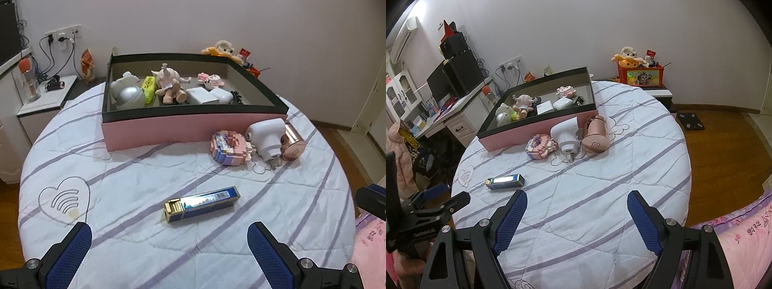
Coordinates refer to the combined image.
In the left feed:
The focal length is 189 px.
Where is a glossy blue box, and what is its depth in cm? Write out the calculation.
Position in the image: (201, 204)
Endpoints: (199, 193), (204, 213)
Apparent size = √((204 − 199)² + (213 − 193)²) = 21 px
True size ≈ 2.1 cm
Distance = focal length × true size / apparent size = 189 × 2.1 / 21 = 18.9 cm
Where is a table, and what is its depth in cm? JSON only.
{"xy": [142, 274], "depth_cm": 14.7}
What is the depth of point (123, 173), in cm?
21.9
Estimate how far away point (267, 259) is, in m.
0.08
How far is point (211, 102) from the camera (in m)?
0.29
